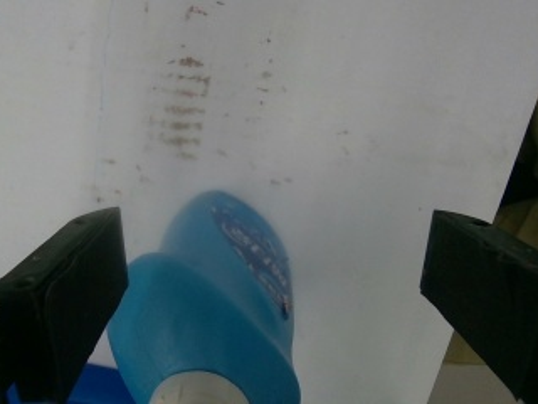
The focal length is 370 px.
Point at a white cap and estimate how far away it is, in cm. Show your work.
Location: (189, 386)
Edges: (157, 387), (237, 387)
Size in pixels = 237 - 157 = 80 px
Real size ≈ 2.4 cm
Distance = focal length · real size / size in pixels = 370 · 2.4 / 80 = 11.1 cm
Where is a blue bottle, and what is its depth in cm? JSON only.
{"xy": [200, 324], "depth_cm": 12.1}
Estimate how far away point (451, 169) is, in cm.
26.2
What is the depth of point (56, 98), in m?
0.272
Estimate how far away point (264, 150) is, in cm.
26.9
